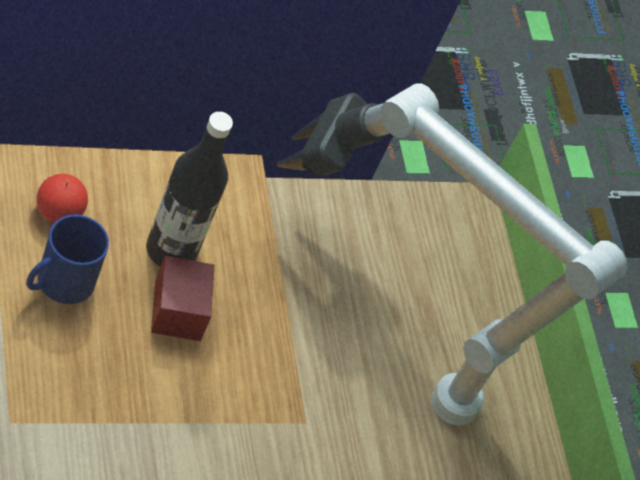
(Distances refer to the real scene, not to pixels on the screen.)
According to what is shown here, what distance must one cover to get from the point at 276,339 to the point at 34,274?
1.187ft

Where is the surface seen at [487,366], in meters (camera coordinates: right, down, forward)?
(0.226, 0.170, 2.761)

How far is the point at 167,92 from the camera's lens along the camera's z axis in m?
3.429

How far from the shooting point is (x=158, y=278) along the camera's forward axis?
285.8 centimetres

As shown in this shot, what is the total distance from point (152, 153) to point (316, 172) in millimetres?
312

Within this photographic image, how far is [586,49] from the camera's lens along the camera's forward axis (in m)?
4.275

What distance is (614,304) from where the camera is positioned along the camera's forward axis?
3906 millimetres

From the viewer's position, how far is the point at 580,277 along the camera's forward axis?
2540mm

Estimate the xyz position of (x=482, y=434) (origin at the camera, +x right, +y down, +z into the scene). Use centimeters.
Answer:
(22.9, 27.4, 289.3)

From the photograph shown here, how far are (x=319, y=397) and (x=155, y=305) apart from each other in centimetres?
26.1

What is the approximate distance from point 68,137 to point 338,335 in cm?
78.8

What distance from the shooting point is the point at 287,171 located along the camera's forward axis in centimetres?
368.2

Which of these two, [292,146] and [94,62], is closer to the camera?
[94,62]

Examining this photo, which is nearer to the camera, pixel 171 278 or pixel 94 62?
pixel 171 278

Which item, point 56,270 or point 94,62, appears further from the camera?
point 94,62

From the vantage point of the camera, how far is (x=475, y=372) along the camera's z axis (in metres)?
2.803

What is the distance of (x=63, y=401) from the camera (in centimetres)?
273.8
